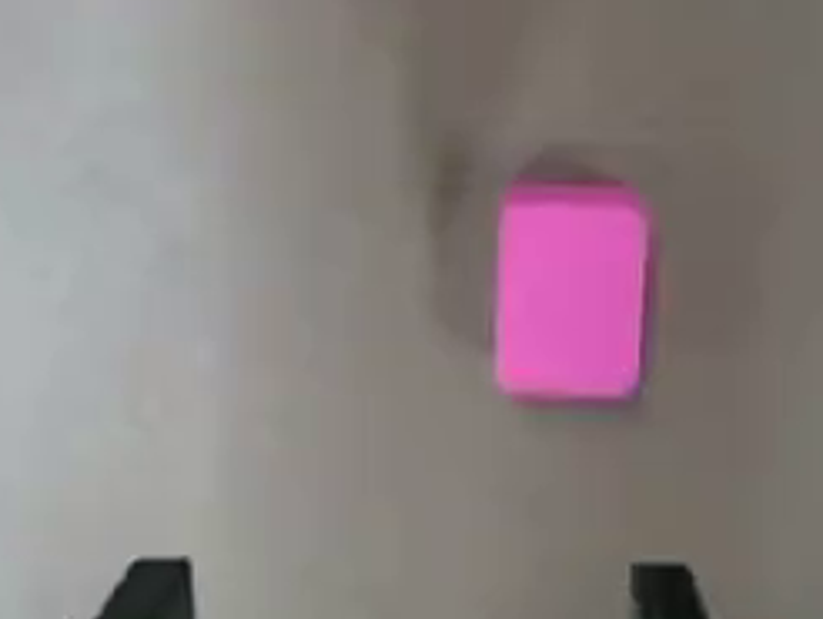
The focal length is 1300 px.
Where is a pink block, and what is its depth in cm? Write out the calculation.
Location: (570, 286)
Opposite edges: (573, 185), (573, 399)
Span in the image = 399 - 185 = 214 px
True span ≈ 3.5 cm
Distance from the camera = focal length * true span / span in the image = 1300 * 3.5 / 214 = 21.3 cm
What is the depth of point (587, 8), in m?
0.210
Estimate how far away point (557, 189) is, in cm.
21.4
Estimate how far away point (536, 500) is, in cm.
23.3
